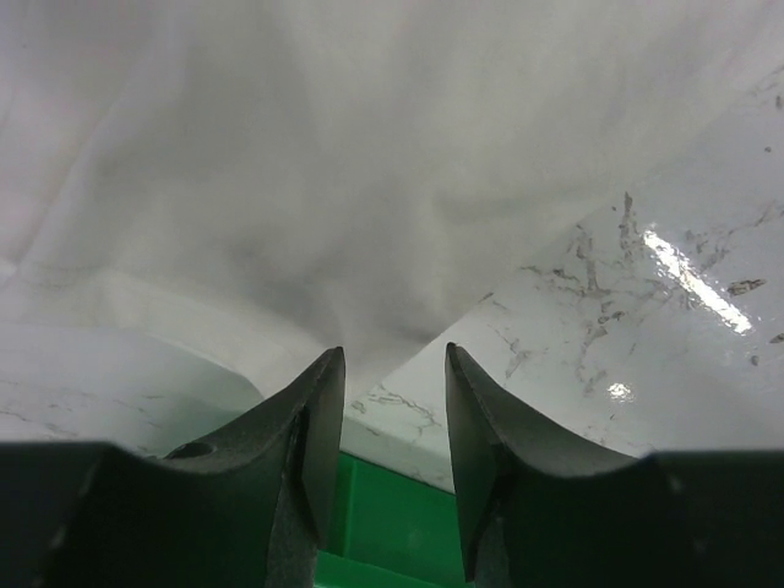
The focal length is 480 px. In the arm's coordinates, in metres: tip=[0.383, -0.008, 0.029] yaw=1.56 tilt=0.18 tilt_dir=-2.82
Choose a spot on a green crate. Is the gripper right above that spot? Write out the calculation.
Green crate: at (393, 535)
Spot straight below the gripper: (396, 324)
Gap right in the image ≈ 0.000 m
Gap up in the image ≈ -0.095 m
Image right, in the arm's axes = (cos(yaw), sin(yaw)) = (cos(1.56), sin(1.56)) = (0.011, 1.000)
Image up, in the arm's axes = (-sin(yaw), cos(yaw)) = (-1.000, 0.011)
Move = gap right × image right + gap up × image up = 0.000 × (0.011, 1.000) + (-0.095) × (-1.000, 0.011) = (0.095, -0.001) m
Target = tip + move = (0.383, -0.008) + (0.095, -0.001) = (0.478, -0.009) m
Distance to move = √(0.095² + (-0.001)²) = 0.095 m
Lined up (within 0.02 m)? 0.095 ≥ 0.02, so no
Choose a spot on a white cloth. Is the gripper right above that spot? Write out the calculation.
White cloth: at (257, 184)
Spot straight below the gripper: (396, 324)
Gap right in the image ≈ -0.038 m
Gap up in the image ≈ 0.051 m
Image right, in the arm's axes = (cos(yaw), sin(yaw)) = (cos(1.56), sin(1.56)) = (0.011, 1.000)
Image up, in the arm's axes = (-sin(yaw), cos(yaw)) = (-1.000, 0.011)
Move = gap right × image right + gap up × image up = -0.038 × (0.011, 1.000) + 0.051 × (-1.000, 0.011) = (-0.051, -0.037) m
Target = tip + move = (0.383, -0.008) + (-0.051, -0.037) = (0.332, -0.045) m
Distance to move = √((-0.051)² + (-0.037)²) = 0.063 m
Lined up (within 0.02 m)? 0.063 ≥ 0.02, so no
